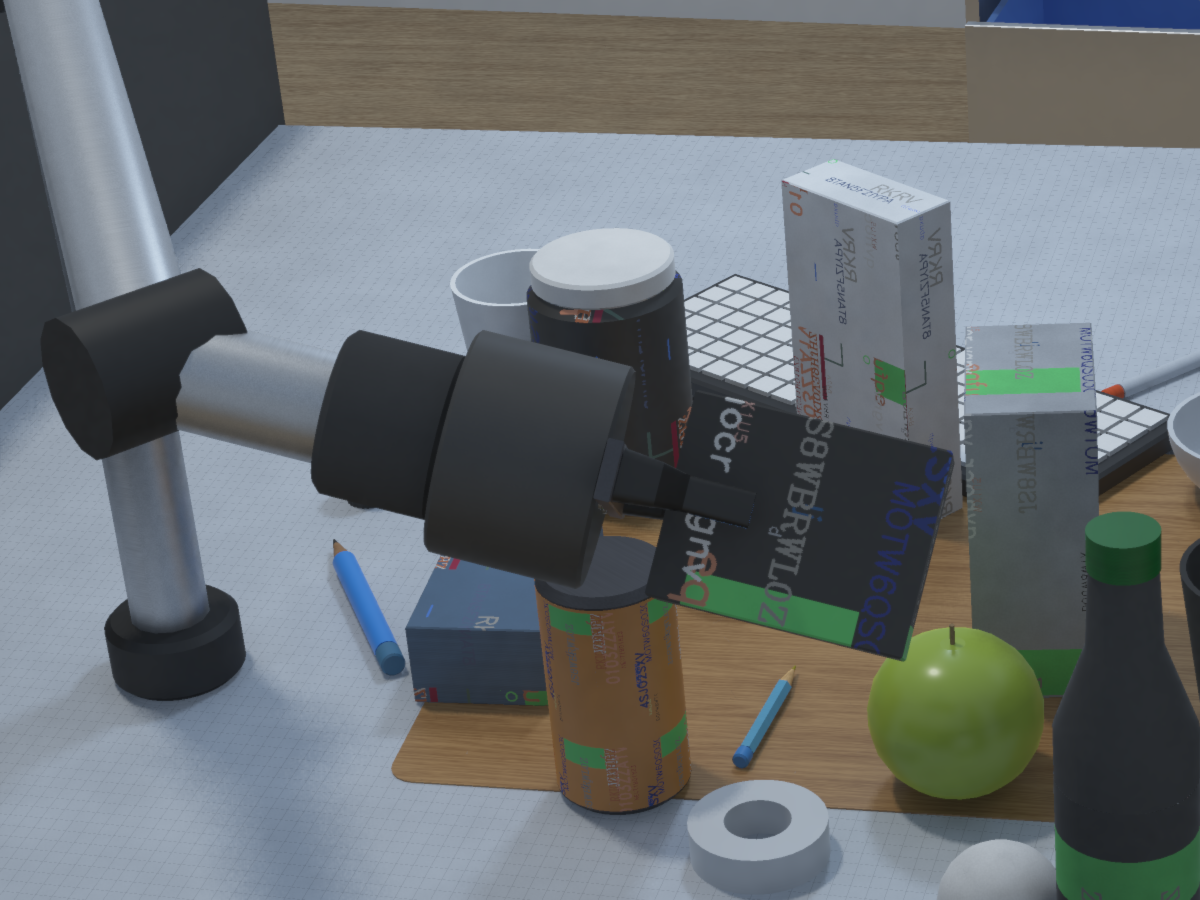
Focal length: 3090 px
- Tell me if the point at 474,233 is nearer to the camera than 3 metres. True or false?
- True
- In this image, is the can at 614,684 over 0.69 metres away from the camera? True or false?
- True
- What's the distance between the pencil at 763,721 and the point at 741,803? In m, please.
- Around 0.09 metres, point to point.
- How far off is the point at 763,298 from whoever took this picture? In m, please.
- Approximately 1.96 metres.
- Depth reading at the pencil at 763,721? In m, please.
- It's about 1.54 metres away.
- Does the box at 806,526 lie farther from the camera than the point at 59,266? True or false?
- False
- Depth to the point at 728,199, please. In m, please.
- Around 2.15 metres.
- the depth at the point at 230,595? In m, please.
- Close to 1.65 metres.
